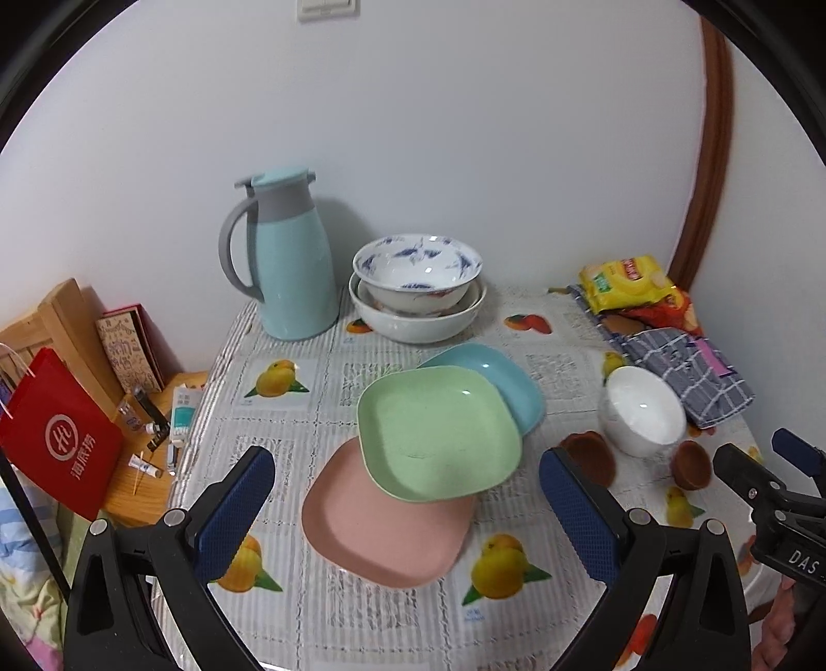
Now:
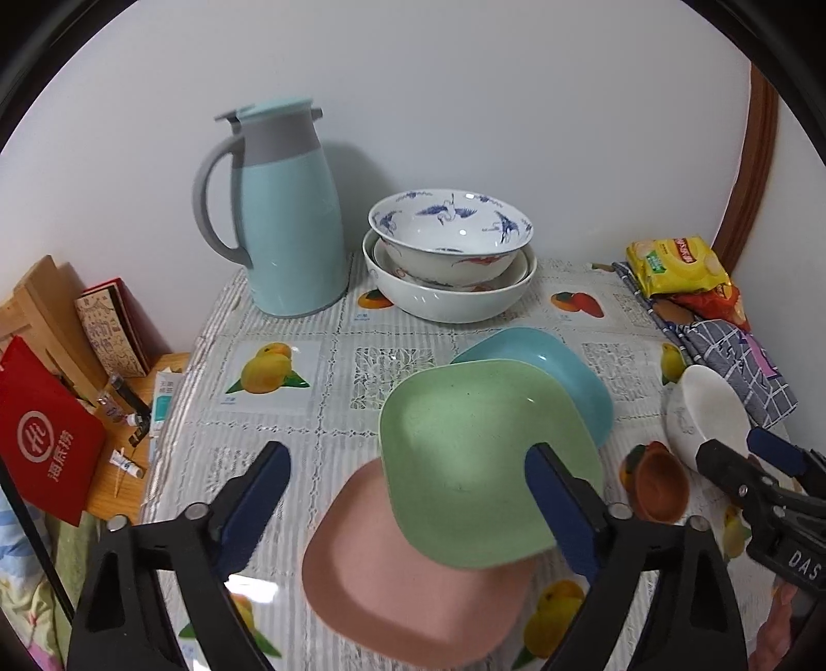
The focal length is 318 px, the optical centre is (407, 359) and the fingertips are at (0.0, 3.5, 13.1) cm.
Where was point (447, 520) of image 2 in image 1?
[406, 476]
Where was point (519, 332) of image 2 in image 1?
[469, 347]
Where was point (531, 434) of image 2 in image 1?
[471, 421]
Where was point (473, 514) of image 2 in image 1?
[425, 473]
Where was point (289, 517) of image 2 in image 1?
[293, 483]
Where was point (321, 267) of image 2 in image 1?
[317, 301]
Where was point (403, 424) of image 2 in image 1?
[375, 412]
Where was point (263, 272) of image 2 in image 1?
[271, 305]
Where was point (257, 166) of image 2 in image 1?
[268, 224]
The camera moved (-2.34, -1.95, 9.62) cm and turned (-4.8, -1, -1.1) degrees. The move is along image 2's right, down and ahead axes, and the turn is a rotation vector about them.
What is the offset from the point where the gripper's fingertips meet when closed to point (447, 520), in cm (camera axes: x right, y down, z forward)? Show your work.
Match in image 1: (406, 476)
Lens distortion: too large to triangulate
Depth ≈ 17.9 cm
Right of the camera ≈ 2.5 cm
Down from the camera ≈ 10.0 cm
Offset = (right, down, depth) − fingertips = (2.5, 10.0, 17.9) − (0.0, 3.5, 13.1) = (2.5, 6.5, 4.8) cm
Between the fingers? no
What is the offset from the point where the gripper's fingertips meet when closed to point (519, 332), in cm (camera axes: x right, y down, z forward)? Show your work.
Match in image 1: (469, 347)
Lens distortion: too large to triangulate
Depth ≈ 29.1 cm
Right of the camera ≈ 10.7 cm
Down from the camera ≈ -2.6 cm
Offset = (right, down, depth) − fingertips = (10.7, -2.6, 29.1) − (0.0, 3.5, 13.1) = (10.7, -6.1, 16.0) cm
Between the fingers? no
